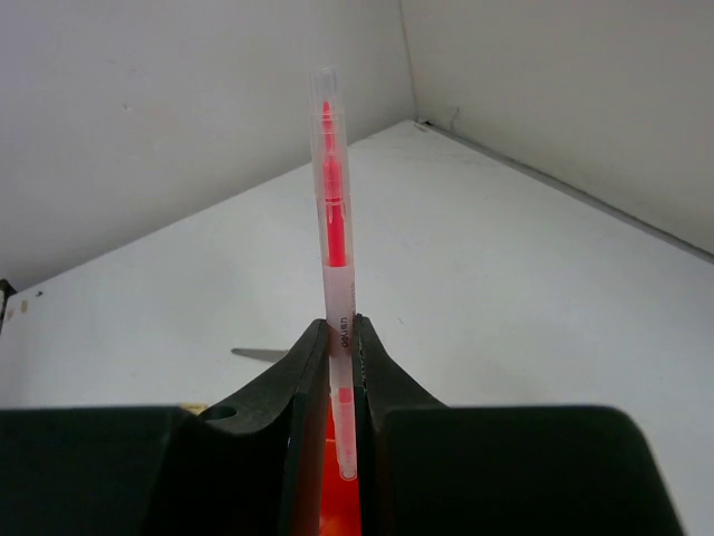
real distance the spot at (580, 204) to the pink pen at (334, 223): 19 inches
depth reading for the pink pen at (334, 223): 5 inches
camera range to the spot at (580, 204): 20 inches
distance between the spot at (297, 392) and the spot at (610, 192): 21 inches
more distant of the spot at (79, 31) / the spot at (387, 396): the spot at (79, 31)
larger camera distance the spot at (694, 304) or the spot at (610, 192): the spot at (610, 192)
the spot at (79, 31) / the spot at (694, 304) distance: 29 inches
closest between the spot at (297, 392) and the spot at (488, 383): the spot at (297, 392)
